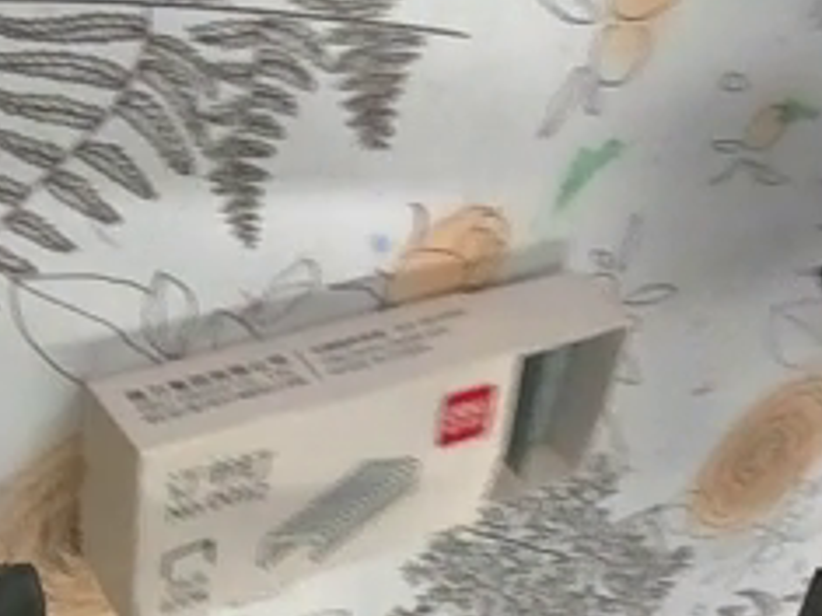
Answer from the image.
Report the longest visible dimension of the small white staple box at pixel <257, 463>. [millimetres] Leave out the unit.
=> 75
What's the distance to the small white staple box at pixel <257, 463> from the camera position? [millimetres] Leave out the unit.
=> 162
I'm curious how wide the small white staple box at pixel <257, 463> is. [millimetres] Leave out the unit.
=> 32
